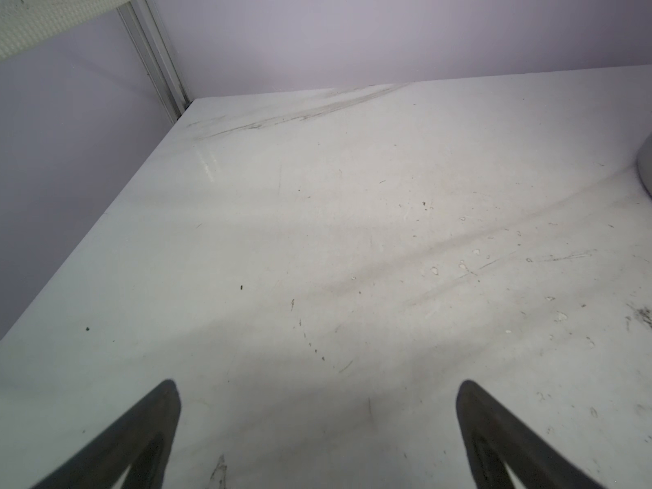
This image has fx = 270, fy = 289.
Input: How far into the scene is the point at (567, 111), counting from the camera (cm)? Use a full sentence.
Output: The point at (567, 111) is at a depth of 28.7 cm.
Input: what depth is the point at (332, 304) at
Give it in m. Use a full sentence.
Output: The range from the camera to the point at (332, 304) is 0.180 m.
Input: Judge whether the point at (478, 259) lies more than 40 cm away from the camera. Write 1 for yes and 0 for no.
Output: 0
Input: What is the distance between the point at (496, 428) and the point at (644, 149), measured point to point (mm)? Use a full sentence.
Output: The estimated distance from the point at (644, 149) to the point at (496, 428) is 280 mm.
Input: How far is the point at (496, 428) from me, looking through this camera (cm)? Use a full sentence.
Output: In this image, the depth of the point at (496, 428) is roughly 7.7 cm.
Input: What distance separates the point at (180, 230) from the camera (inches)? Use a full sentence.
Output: The depth of the point at (180, 230) is 9.3 in.
